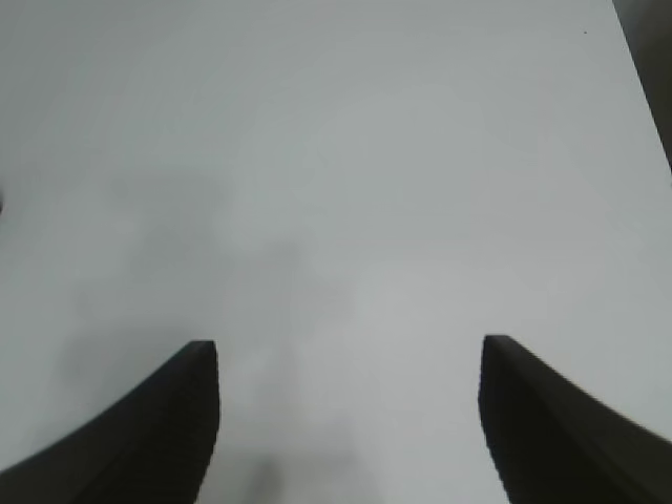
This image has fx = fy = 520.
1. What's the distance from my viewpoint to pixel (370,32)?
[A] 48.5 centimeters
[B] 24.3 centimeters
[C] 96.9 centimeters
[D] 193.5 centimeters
A
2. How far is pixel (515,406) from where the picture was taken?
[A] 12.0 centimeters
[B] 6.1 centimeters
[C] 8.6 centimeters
C
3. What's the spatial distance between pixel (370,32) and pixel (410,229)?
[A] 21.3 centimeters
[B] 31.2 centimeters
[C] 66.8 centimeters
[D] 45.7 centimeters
A
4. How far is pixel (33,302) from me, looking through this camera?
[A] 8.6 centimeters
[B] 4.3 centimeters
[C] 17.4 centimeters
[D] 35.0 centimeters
D
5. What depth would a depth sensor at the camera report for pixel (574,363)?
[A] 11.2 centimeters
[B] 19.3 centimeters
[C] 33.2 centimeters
C
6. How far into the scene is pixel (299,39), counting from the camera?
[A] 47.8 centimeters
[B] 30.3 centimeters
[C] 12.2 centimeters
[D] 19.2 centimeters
A
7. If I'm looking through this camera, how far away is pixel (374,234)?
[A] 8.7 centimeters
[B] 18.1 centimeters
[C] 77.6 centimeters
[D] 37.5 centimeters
D
